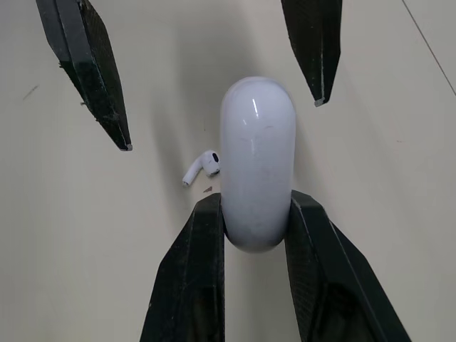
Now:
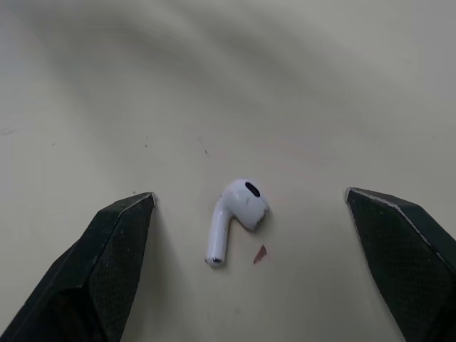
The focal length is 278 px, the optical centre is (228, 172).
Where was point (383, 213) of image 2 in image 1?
on the gripper
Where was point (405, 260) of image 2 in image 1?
on the gripper
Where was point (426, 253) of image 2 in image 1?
on the gripper
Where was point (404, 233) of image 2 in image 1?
on the gripper
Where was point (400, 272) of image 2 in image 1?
on the gripper
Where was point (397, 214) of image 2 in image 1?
on the gripper
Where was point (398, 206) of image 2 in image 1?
on the gripper
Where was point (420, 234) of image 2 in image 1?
on the gripper
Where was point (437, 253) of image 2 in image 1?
on the gripper
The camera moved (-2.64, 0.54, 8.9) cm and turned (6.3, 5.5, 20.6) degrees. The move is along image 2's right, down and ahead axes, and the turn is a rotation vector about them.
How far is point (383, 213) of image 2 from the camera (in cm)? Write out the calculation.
Match in image 1: it moves with the camera, so can't triangulate
Depth by eye ≈ 7.8 cm
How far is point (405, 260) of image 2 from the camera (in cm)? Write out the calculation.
Match in image 1: it moves with the camera, so can't triangulate
Depth by eye ≈ 6.9 cm
